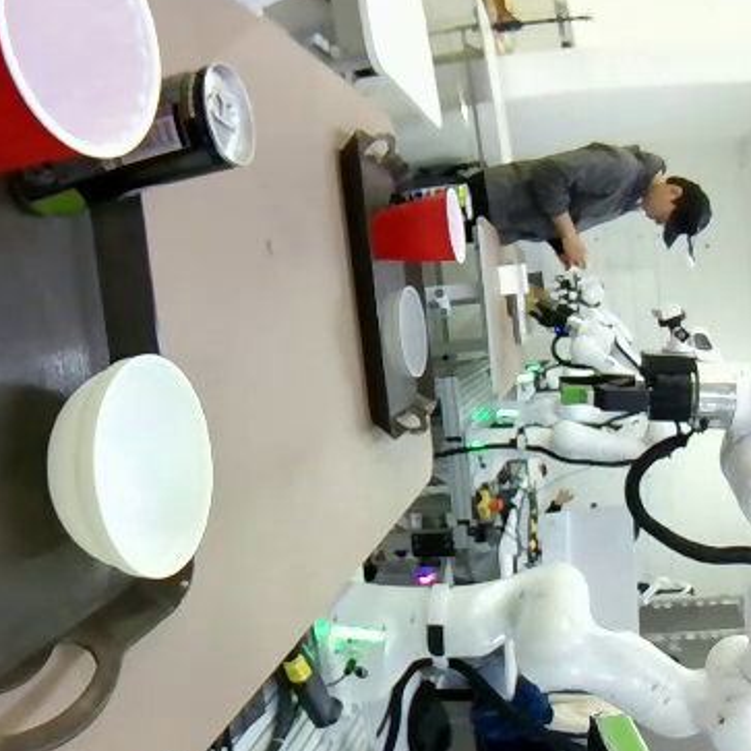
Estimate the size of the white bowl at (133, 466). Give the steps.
True size: about 10.2 cm
Opposite edges: (129, 358), (129, 574)
Apparent size = 574 - 358 = 216 px
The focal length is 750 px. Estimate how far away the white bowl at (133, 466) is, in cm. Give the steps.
Distance = focal length * true size / apparent size = 750 * 10.2 / 216 = 35.4 cm
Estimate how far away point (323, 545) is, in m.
0.751
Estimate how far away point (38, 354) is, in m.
0.367
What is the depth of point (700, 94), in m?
3.562
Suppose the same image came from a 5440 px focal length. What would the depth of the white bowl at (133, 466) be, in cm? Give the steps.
Distance = focal length * true size / apparent size = 5440 * 10.2 / 216 = 256.9 cm
